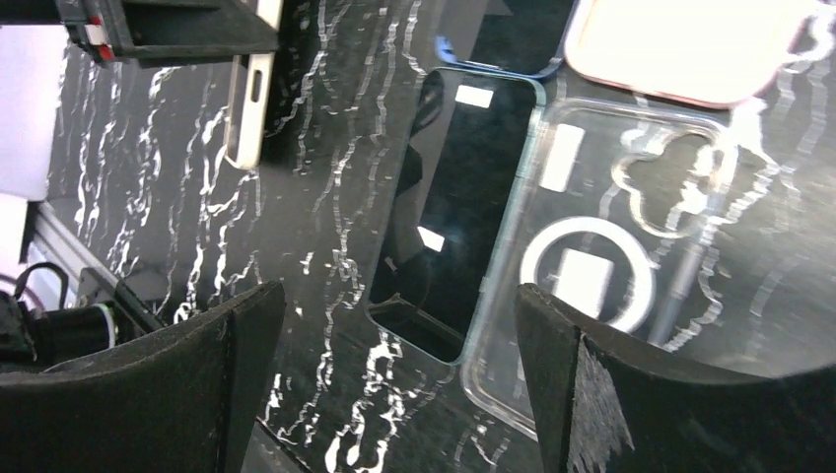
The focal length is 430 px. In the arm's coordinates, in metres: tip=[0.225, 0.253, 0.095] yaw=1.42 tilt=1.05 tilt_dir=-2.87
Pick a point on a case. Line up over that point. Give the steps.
Case: pixel (625, 182)
Where the gripper would land: (493, 280)
Error right in the picture ~ 0.062 m
Error up in the picture ~ 0.043 m
Picture right, in the arm's axes = (cos(yaw), sin(yaw)) = (cos(1.42), sin(1.42)) = (0.150, 0.989)
Picture up, in the arm's axes = (-sin(yaw), cos(yaw)) = (-0.989, 0.150)
Move = error right * picture right + error up * picture up = 0.062 * (0.150, 0.989) + 0.043 * (-0.989, 0.150) = (-0.033, 0.068) m
Goal = tip + move = (0.225, 0.253) + (-0.033, 0.068) = (0.192, 0.321) m
Distance to move = sqrt((-0.033)**2 + 0.068**2) = 0.076 m
Lined up before the move (within 0.02 m)? 0.076 >= 0.02, so no
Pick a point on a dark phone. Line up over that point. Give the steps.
Dark phone: pixel (500, 34)
Where the gripper would land: (493, 280)
Error right in the picture ~ 0.009 m
Error up in the picture ~ 0.121 m
Picture right, in the arm's axes = (cos(yaw), sin(yaw)) = (cos(1.42), sin(1.42)) = (0.150, 0.989)
Picture up, in the arm's axes = (-sin(yaw), cos(yaw)) = (-0.989, 0.150)
Move = error right * picture right + error up * picture up = 0.009 * (0.150, 0.989) + 0.121 * (-0.989, 0.150) = (-0.118, 0.027) m
Goal = tip + move = (0.225, 0.253) + (-0.118, 0.027) = (0.107, 0.280) m
Distance to move = sqrt((-0.118)**2 + 0.027**2) = 0.121 m
Lined up before the move (within 0.02 m)? 0.121 >= 0.02, so no
